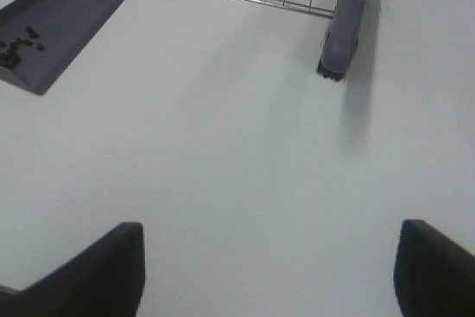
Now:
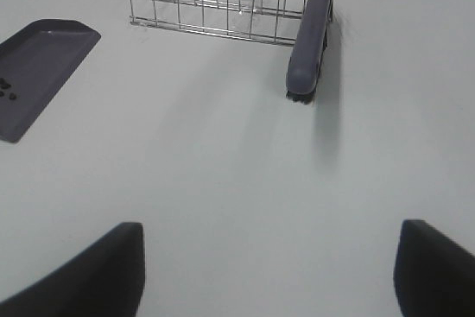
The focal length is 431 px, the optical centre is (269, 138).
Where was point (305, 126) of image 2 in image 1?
[333, 105]
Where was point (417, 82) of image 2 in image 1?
[455, 67]
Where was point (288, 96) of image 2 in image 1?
[318, 71]
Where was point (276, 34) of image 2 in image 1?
[311, 4]
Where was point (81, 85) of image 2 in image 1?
[109, 41]
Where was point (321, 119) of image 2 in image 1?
[351, 99]
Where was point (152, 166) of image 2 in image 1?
[175, 132]
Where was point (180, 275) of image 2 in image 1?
[196, 245]
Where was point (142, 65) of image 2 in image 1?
[172, 25]
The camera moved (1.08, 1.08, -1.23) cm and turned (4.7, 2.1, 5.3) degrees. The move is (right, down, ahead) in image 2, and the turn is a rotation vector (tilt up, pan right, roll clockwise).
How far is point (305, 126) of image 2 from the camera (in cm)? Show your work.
In image 1: (333, 105)
Lens distortion: small
Corrected for the turn = (333, 105) rotated by (-4.7, -2.1, -5.3) degrees = (315, 135)
Shift in x = 315 - 305 = 10 px
Pixels from centre = 315 - 269 = 46 px
Depth = (focal length · move right - pixels from centre · move ahead) / shift = (431 · 1.08 - 46 · (-1.23)) / 10 = (465.48 - (-56.58)) / 10 = 522.06 / 10 = 52.2 cm
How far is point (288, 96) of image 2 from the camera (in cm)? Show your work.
In image 1: (318, 71)
Lens distortion: small
Corrected for the turn = (318, 71) rotated by (-4.7, -2.1, -5.3) degrees = (297, 104)
Shift in x = 297 - 288 = 9 px, too small to triangulate
Depth ≈ 55.8 cm
